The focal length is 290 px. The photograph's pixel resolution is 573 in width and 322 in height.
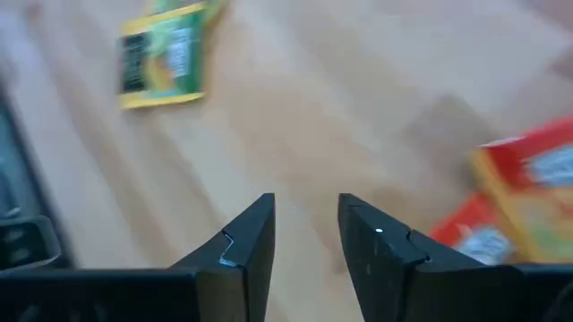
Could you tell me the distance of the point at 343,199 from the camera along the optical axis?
102mm

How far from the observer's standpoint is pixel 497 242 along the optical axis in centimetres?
11.6

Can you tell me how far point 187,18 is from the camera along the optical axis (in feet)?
0.63

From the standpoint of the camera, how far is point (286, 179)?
0.16 meters

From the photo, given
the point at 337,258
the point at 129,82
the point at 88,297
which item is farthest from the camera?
the point at 129,82

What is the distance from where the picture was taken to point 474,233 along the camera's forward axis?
120 mm

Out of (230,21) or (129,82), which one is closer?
(230,21)

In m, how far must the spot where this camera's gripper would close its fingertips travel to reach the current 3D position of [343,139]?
0.05

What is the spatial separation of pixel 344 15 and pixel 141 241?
197 mm

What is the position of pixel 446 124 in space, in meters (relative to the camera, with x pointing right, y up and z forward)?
(0.072, 0.015, 0.129)

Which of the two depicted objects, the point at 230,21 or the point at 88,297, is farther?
the point at 230,21

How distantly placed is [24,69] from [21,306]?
0.37 m

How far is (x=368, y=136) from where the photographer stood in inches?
5.64

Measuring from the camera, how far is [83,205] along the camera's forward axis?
9.30 inches

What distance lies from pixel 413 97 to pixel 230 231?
0.352 feet

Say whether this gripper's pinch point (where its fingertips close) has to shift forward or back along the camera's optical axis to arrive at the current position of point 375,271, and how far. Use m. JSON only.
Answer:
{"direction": "back", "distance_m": 0.034}

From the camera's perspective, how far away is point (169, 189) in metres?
0.20

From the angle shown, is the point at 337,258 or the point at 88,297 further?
the point at 337,258

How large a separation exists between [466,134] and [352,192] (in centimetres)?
5.6

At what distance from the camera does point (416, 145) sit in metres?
0.13

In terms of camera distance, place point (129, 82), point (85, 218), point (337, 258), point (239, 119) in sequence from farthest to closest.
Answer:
point (85, 218) > point (129, 82) > point (239, 119) > point (337, 258)

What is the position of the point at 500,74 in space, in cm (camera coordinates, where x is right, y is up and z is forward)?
(9.1, 3.6, 12.1)

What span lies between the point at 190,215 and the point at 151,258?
4.6cm

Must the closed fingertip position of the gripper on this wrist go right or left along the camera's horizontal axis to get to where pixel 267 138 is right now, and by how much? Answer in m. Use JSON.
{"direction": "left", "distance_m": 0.021}

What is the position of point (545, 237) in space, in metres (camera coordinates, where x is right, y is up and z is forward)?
(0.100, -0.030, 0.111)

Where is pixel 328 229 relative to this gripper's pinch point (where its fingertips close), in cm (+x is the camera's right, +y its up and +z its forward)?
(1.1, -1.7, 3.9)

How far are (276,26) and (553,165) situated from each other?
148mm
